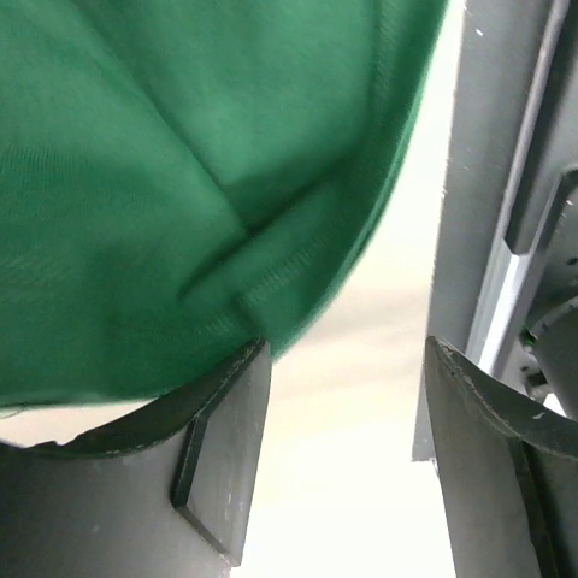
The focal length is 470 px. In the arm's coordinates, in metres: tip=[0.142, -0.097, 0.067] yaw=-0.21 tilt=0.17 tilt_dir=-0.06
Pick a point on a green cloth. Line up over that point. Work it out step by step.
Green cloth: pixel (175, 167)
Where the gripper would land: (333, 282)
Offset right in the image ≈ -0.047 m
Offset up in the image ≈ 0.037 m
Image right, in the arm's axes = (cos(yaw), sin(yaw)) = (cos(-0.21), sin(-0.21)) = (0.978, -0.208)
Image up, in the arm's axes = (-sin(yaw), cos(yaw)) = (0.208, 0.978)
Move = offset right · image right + offset up · image up = -0.047 · (0.978, -0.208) + 0.037 · (0.208, 0.978) = (-0.038, 0.046) m
Target = tip + move = (0.142, -0.097) + (-0.038, 0.046) = (0.104, -0.051) m
Length of the move = √((-0.038)² + 0.046²) = 0.060 m
Lined up to begin with (within 0.02 m)? 0.060 ≥ 0.02, so no
